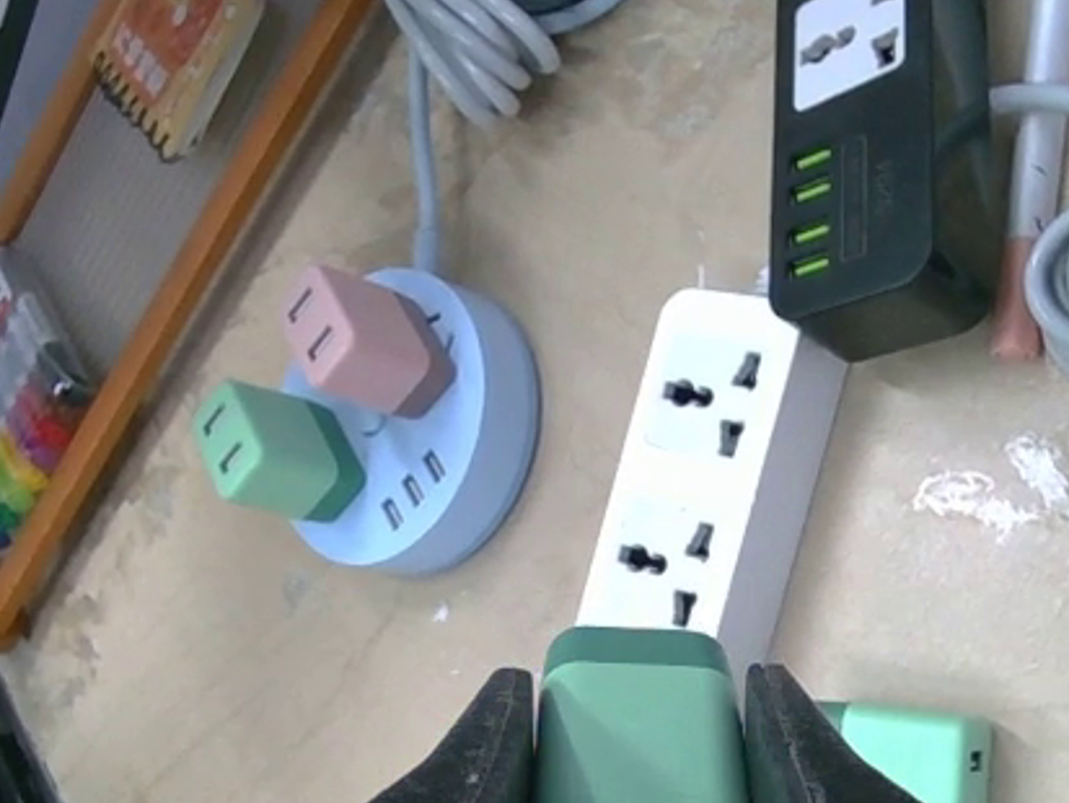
After mirroring the image left-to-right, would the black power strip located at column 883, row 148 sit to the right or left of the pink plug?
1: right
2: left
Answer: 2
Which side of the pink plug is the inner side, facing the black power strip, in the image, right or left?
1: left
2: right
Answer: 2
